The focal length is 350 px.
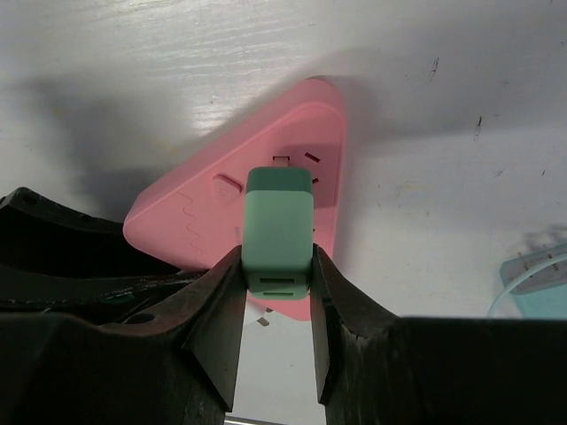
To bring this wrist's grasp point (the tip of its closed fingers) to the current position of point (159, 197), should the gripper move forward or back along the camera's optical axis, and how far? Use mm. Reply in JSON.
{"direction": "forward", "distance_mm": 22}

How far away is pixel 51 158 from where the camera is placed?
0.219m

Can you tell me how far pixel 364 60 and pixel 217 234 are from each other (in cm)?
11.0

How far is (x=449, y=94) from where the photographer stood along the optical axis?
0.152 meters

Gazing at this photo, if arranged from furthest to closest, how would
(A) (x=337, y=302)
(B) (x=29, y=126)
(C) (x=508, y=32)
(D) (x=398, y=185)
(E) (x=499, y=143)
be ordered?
1. (B) (x=29, y=126)
2. (D) (x=398, y=185)
3. (E) (x=499, y=143)
4. (C) (x=508, y=32)
5. (A) (x=337, y=302)

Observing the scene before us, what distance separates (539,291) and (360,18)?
0.165 m

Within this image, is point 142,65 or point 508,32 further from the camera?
point 142,65

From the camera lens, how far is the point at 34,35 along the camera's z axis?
0.171 metres

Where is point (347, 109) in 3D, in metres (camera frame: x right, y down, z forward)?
(0.027, -0.048, 0.165)

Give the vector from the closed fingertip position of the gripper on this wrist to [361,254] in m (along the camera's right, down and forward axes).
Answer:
(0.051, 0.009, 0.072)

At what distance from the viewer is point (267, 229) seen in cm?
12.8

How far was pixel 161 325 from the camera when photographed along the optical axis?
0.069 meters

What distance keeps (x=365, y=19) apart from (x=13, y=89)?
193 mm

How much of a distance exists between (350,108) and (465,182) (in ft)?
0.234

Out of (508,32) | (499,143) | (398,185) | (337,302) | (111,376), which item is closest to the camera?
(111,376)

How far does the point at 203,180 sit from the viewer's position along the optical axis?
15.9cm

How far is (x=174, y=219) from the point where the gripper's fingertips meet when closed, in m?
0.062

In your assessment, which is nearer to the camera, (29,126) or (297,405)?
(29,126)

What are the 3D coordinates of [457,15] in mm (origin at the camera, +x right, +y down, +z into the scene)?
(65, -76, 133)

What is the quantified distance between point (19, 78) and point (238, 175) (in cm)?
14.0

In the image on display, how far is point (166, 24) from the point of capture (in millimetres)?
156

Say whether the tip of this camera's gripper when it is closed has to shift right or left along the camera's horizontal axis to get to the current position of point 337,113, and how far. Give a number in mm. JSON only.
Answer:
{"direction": "right", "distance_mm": 24}

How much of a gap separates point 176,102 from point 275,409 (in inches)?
14.26

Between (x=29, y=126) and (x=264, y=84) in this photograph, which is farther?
(x=29, y=126)

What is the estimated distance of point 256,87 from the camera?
16.6 cm

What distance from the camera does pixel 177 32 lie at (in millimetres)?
157

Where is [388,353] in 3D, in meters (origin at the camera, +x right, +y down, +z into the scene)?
(0.009, 0.013, 0.032)
